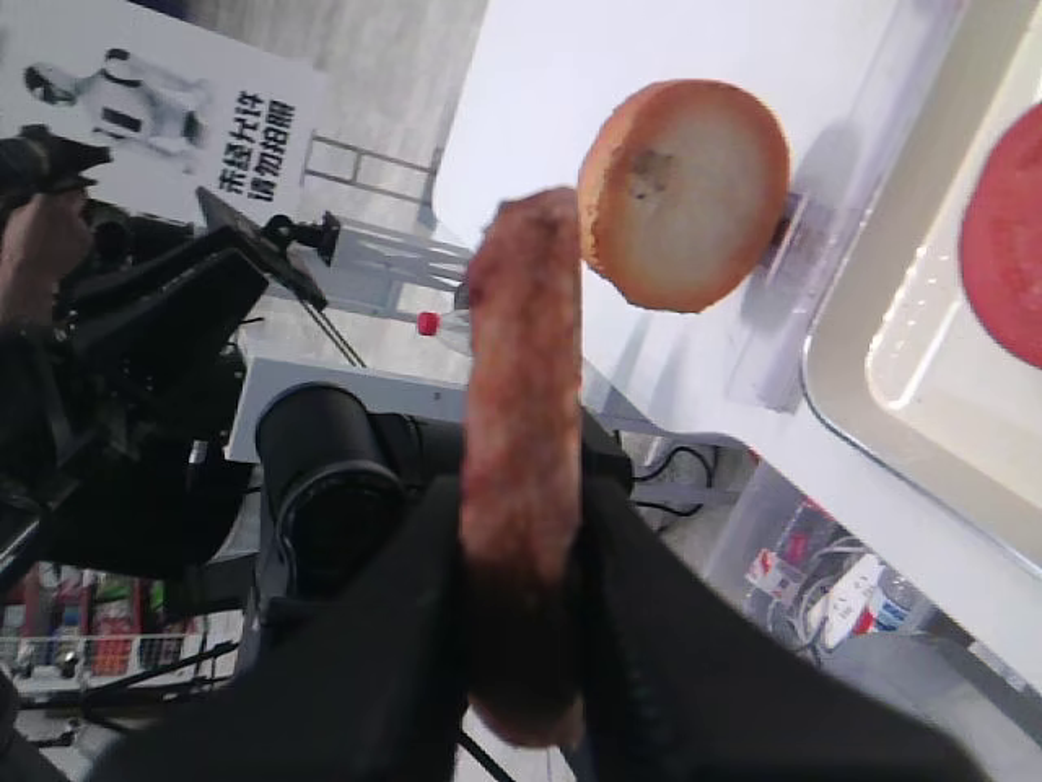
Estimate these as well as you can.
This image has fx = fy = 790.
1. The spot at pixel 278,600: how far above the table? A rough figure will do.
16 centimetres
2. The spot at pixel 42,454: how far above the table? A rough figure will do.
26 centimetres
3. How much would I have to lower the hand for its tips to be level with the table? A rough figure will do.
20 centimetres
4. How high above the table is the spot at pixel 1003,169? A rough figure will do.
4 centimetres
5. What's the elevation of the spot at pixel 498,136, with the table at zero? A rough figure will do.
0 centimetres
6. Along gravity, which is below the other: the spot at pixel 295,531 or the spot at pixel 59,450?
The spot at pixel 295,531
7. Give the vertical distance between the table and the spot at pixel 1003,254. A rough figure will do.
4 centimetres
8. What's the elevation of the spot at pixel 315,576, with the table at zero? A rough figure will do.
15 centimetres
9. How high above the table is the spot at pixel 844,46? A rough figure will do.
0 centimetres
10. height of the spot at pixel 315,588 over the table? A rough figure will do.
14 centimetres
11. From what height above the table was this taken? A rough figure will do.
26 centimetres
